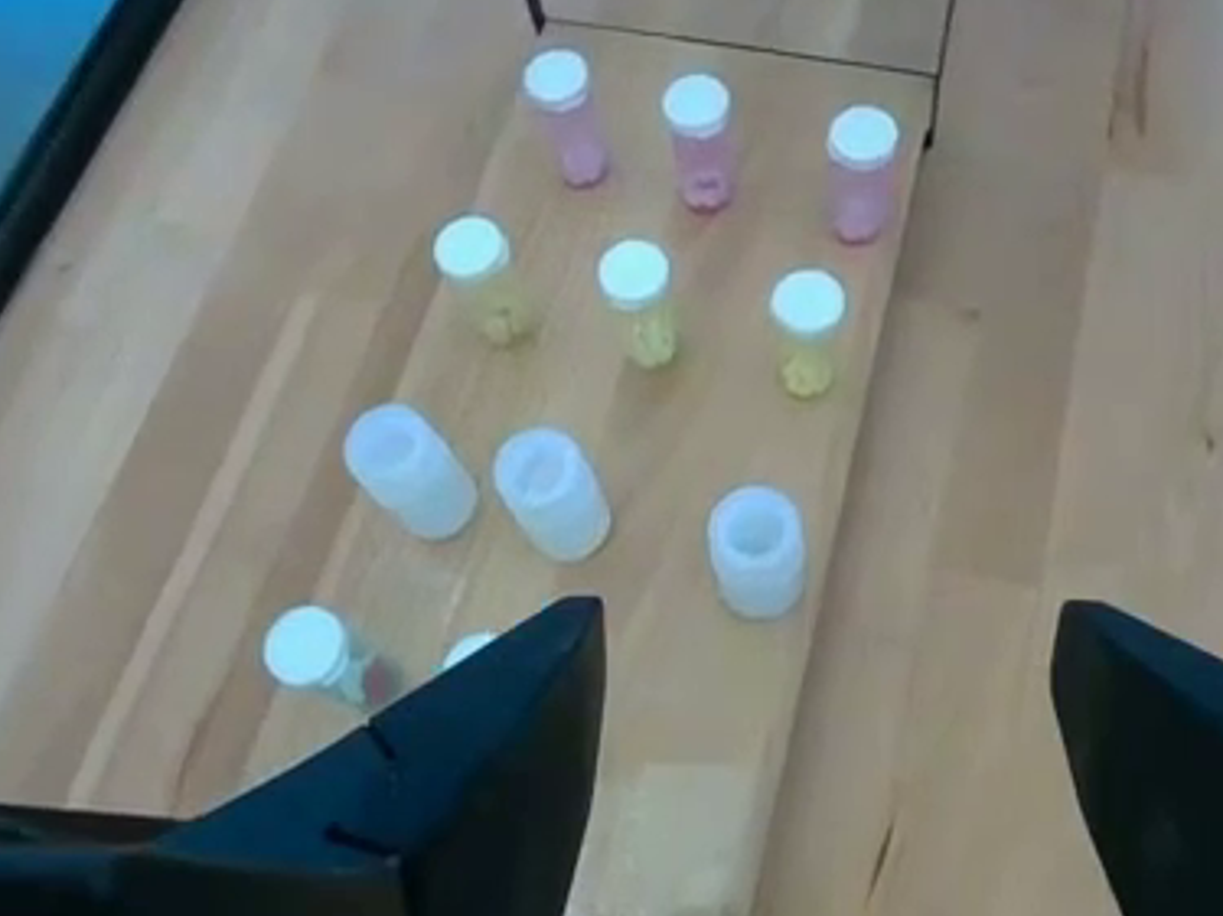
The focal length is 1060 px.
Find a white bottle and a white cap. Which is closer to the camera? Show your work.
White bottle: pixel (546, 484), depth: about 36.8 cm
White cap: pixel (699, 99), depth: about 42.7 cm
Compare the depths: 36.8 < 42.7
Answer: white bottle
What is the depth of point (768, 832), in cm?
38.2
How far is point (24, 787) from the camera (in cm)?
43.9
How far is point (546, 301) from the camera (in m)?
0.465
